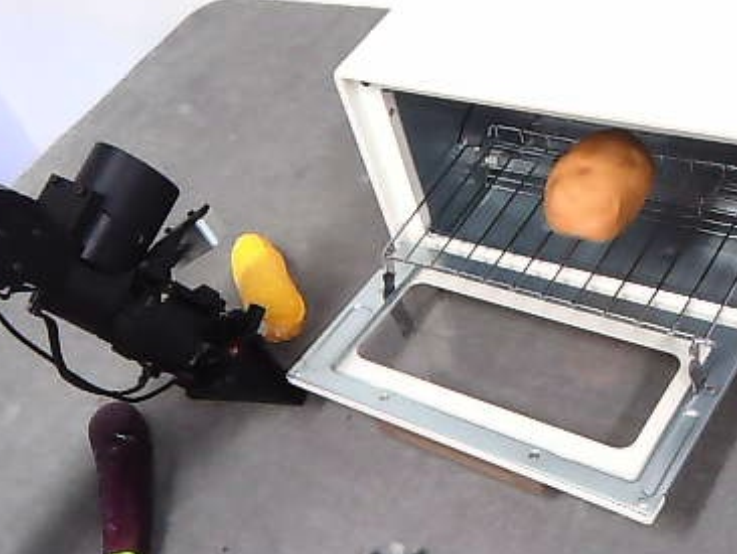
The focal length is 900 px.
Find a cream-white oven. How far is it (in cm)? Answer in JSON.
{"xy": [689, 39], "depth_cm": 54.4}
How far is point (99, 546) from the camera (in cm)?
68.0
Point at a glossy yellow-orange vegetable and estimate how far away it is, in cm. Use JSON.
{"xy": [268, 281], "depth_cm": 76.1}
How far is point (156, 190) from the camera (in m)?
0.590
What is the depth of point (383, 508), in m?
0.642
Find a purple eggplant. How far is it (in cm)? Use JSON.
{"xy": [121, 492], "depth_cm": 66.4}
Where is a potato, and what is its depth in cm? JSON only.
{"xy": [603, 186], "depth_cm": 58.6}
